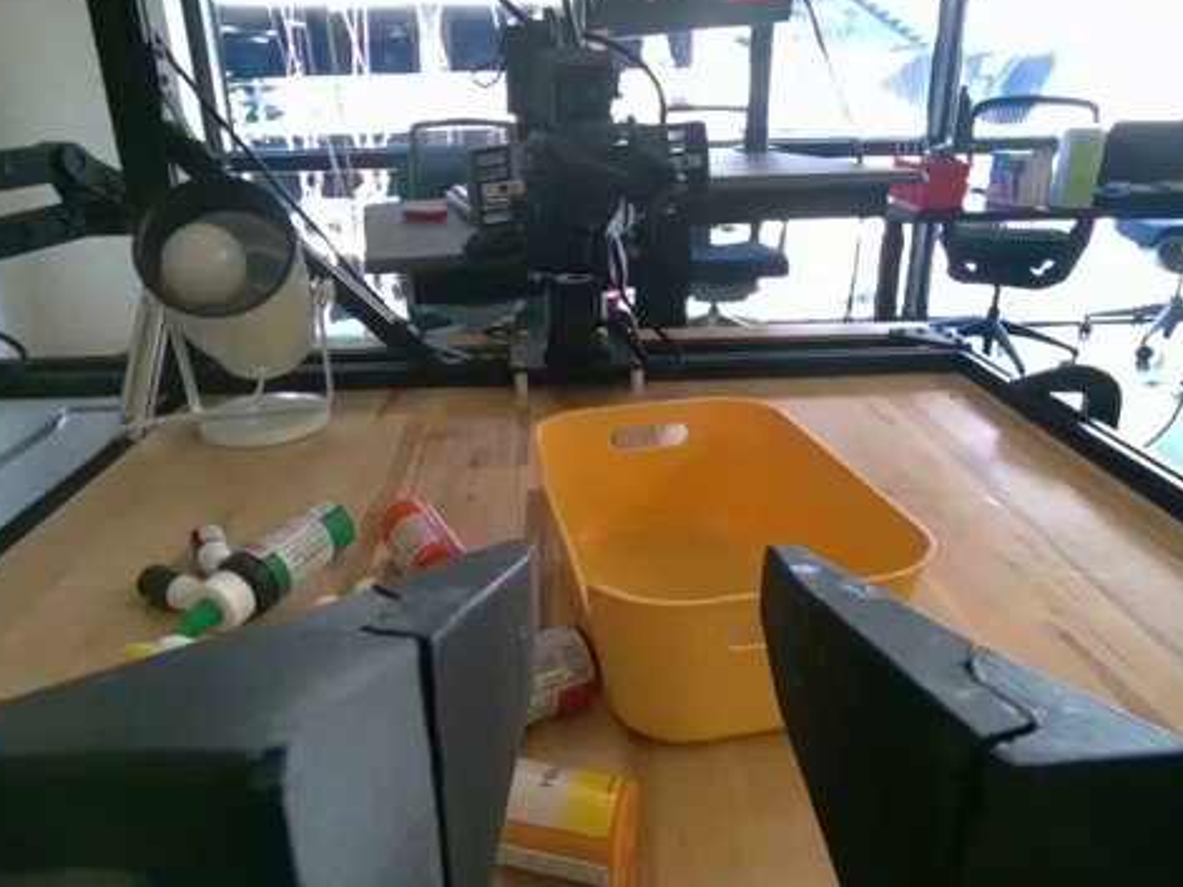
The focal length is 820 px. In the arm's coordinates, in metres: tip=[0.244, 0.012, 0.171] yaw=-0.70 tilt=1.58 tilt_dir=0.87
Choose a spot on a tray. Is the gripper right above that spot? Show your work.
Tray: at (717, 571)
Where the gripper would land: below the picture
Error right in the picture ≈ 0.054 m
Error up in the picture ≈ 0.305 m
Picture right, in the arm's axes = (cos(yaw), sin(yaw)) = (cos(-0.70), sin(-0.70)) = (0.765, -0.644)
Picture up, in the arm's axes = (-sin(yaw), cos(yaw)) = (0.644, 0.765)
Move = error right * picture right + error up * picture up = 0.054 * (0.765, -0.644) + 0.305 * (0.644, 0.765) = (0.238, 0.199) m
New position = tip + move = (0.244, 0.012) + (0.238, 0.199) = (0.482, 0.211) m
Length of the move = sqrt(0.238^2 + 0.199^2) = 0.310 m
Lined up (within 0.02 m)? 0.310 >= 0.02, so no
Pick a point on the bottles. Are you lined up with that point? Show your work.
Bottles: at (267, 556)
Where the gripper would land: below the picture
Error right in the picture ≈ -0.182 m
Error up in the picture ≈ 0.275 m
Picture right, in the arm's axes = (cos(yaw), sin(yaw)) = (cos(-0.70), sin(-0.70)) = (0.765, -0.644)
Picture up, in the arm's axes = (-sin(yaw), cos(yaw)) = (0.644, 0.765)
Move = error right * picture right + error up * picture up = -0.182 * (0.765, -0.644) + 0.275 * (0.644, 0.765) = (0.038, 0.328) m
New position = tip + move = (0.244, 0.012) + (0.038, 0.328) = (0.282, 0.340) m
Length of the move = sqrt(0.038^2 + 0.328^2) = 0.330 m
Lined up (within 0.02 m)? 0.330 >= 0.02, so no
